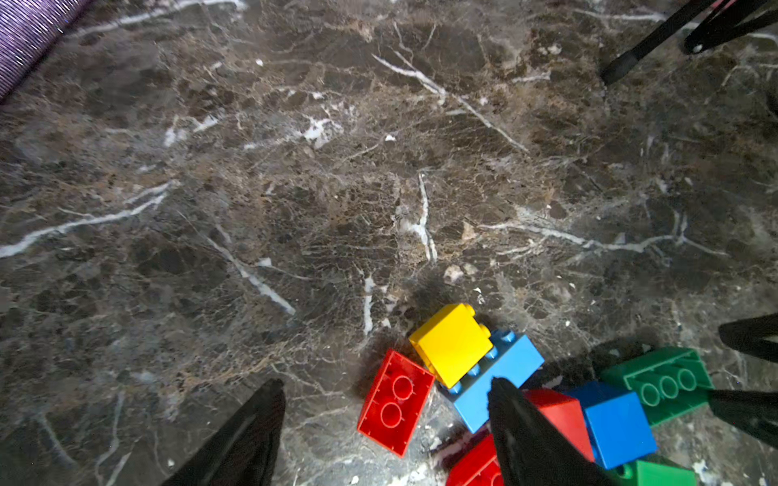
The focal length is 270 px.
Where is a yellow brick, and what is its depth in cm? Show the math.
Position in the image: (452, 341)
Edges: (426, 365), (476, 322)
Apparent size = √((476 - 426)² + (365 - 322)²) = 66 px
Actual size ≈ 4.1 cm
Distance = focal length × actual size / apparent size = 270 × 4.1 / 66 = 16.8 cm
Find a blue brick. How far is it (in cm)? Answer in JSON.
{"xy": [617, 422], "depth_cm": 17.1}
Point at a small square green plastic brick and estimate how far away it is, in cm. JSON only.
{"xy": [668, 378], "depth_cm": 19.2}
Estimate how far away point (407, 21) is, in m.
0.278
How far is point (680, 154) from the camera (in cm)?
26.9
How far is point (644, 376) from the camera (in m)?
0.195
